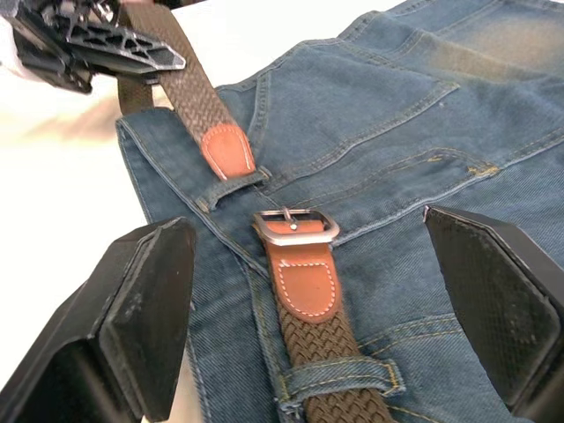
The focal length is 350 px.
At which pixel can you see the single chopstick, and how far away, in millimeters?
Can't see any single chopstick
Can you tell how far the buckle is from the camera, in millimeters?
178 mm
Would you say the spot at pixel (156, 23) sits under 150 mm away from the camera?
No
